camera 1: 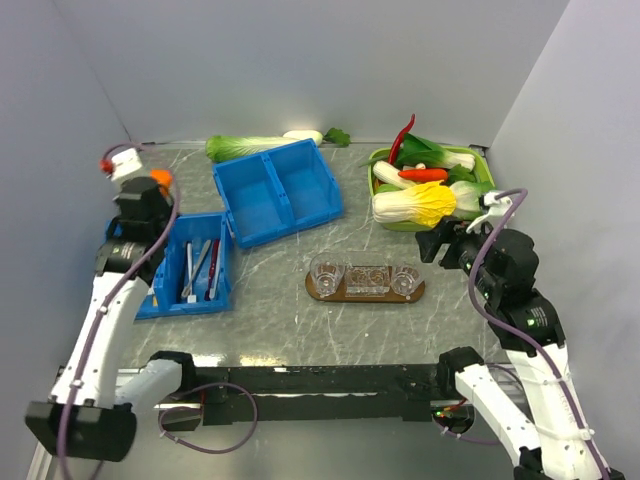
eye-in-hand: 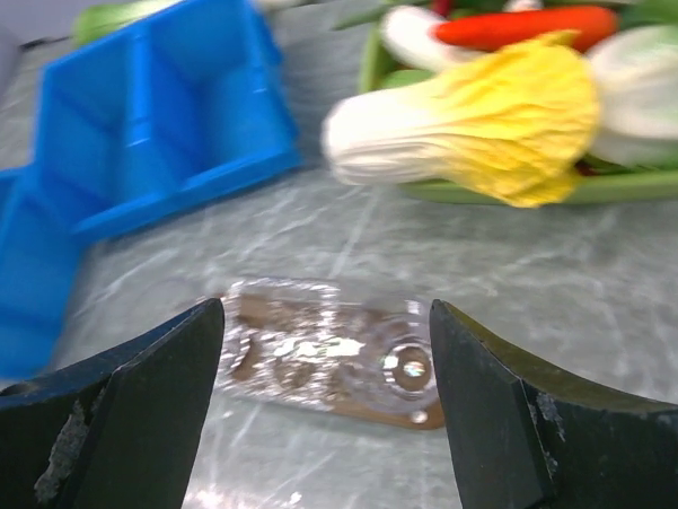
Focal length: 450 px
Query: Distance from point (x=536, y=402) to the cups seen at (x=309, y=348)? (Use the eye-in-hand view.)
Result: 366 mm.
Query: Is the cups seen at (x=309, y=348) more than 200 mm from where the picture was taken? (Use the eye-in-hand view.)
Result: Yep.
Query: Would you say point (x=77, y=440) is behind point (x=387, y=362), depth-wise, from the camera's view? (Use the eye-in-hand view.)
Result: Nope.
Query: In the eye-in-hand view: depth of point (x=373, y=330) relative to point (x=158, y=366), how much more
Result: 315 mm.
